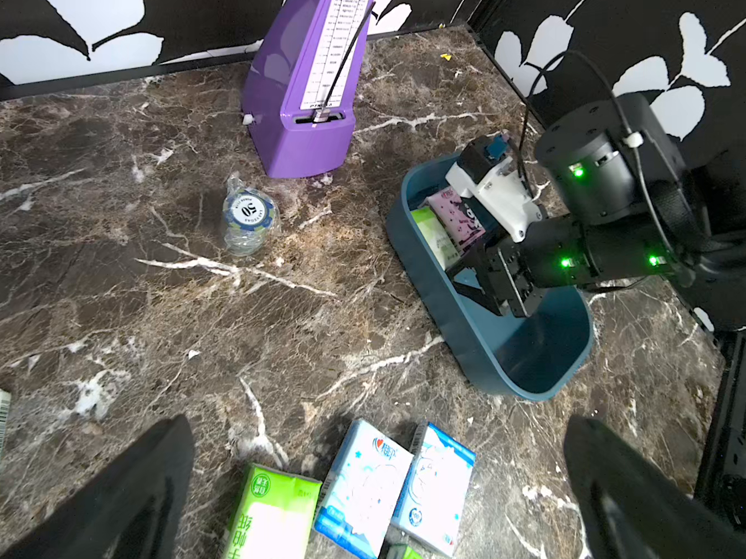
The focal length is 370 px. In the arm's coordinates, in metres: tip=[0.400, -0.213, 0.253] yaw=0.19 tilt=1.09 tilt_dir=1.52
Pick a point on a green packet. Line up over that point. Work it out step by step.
Green packet: at (278, 501)
Going straight down, the gripper lands at: (259, 462)
Offset right in the picture ≈ 0.016 m
Offset up in the picture ≈ -0.021 m
Picture right, in the arm's axes = (cos(yaw), sin(yaw)) = (cos(0.19), sin(0.19)) = (0.982, 0.189)
Picture up, in the arm's axes = (-sin(yaw), cos(yaw)) = (-0.189, 0.982)
Move = offset right * picture right + offset up * picture up = 0.016 * (0.982, 0.189) + (-0.021) * (-0.189, 0.982) = (0.020, -0.018) m
Goal = tip + move = (0.400, -0.213) + (0.020, -0.018) = (0.420, -0.231) m
Length of the move = sqrt(0.020^2 + (-0.018)^2) = 0.027 m
Lined up to begin with (within 0.02 m)? 0.027 >= 0.02, so no
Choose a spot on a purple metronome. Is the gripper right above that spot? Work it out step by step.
Purple metronome: at (301, 86)
Going straight down, the gripper lands at: (259, 462)
Offset right in the picture ≈ -0.023 m, ignoring height (the point only appears right of the landing spot because of the viewpoint)
Offset up in the picture ≈ 0.267 m
Picture right, in the arm's axes = (cos(yaw), sin(yaw)) = (cos(0.19), sin(0.19)) = (0.982, 0.189)
Picture up, in the arm's axes = (-sin(yaw), cos(yaw)) = (-0.189, 0.982)
Move = offset right * picture right + offset up * picture up = -0.023 * (0.982, 0.189) + 0.267 * (-0.189, 0.982) = (-0.073, 0.258) m
Goal = tip + move = (0.400, -0.213) + (-0.073, 0.258) = (0.327, 0.045) m
Length of the move = sqrt((-0.073)^2 + 0.258^2) = 0.268 m
Lined up (within 0.02 m)? 0.268 >= 0.02, so no
